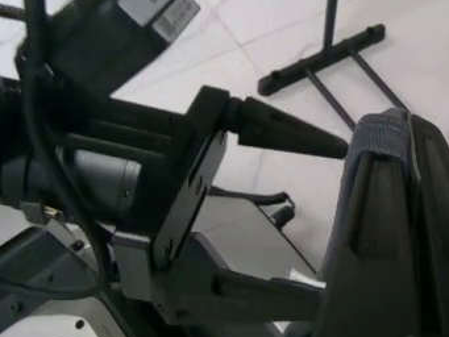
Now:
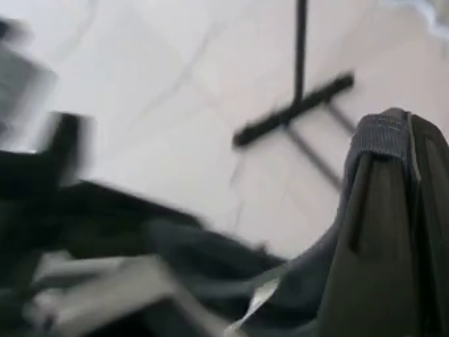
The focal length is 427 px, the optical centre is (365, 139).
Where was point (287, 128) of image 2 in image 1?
[314, 77]
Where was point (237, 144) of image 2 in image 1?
[262, 92]
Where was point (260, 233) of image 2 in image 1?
[281, 180]
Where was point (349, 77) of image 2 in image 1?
[380, 31]
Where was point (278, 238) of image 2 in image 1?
[300, 188]
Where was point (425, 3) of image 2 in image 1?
out of view
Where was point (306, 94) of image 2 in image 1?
[335, 43]
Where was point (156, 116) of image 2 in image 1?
[182, 56]
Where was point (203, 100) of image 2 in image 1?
[230, 43]
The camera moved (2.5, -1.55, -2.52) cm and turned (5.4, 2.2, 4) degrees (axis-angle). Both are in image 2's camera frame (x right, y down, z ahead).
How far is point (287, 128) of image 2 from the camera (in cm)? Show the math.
Match in image 1: (314, 77)
Lens distortion: small
Corrected for the turn = (314, 77) rotated by (-5.4, -2.2, -4) degrees = (295, 122)
Shift in x = 295 − 287 = 8 px, too small to triangulate
Depth by eye ≈ 116.3 cm
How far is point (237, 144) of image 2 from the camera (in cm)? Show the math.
Match in image 1: (262, 92)
Lens distortion: small
Corrected for the turn = (262, 92) rotated by (-5.4, -2.2, -4) degrees = (243, 140)
Shift in x = 243 − 237 = 6 px, too small to triangulate
Depth by eye ≈ 110.3 cm
